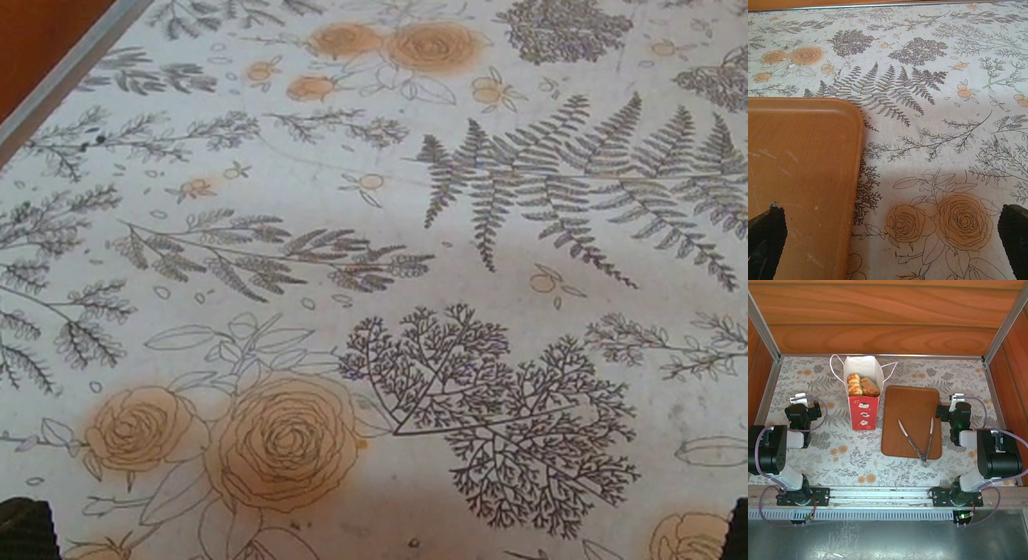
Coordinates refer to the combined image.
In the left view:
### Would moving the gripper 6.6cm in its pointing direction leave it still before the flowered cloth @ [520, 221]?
Yes.

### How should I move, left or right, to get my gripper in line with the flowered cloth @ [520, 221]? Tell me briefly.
For alignment with the flowered cloth @ [520, 221], the direction of travel is right.

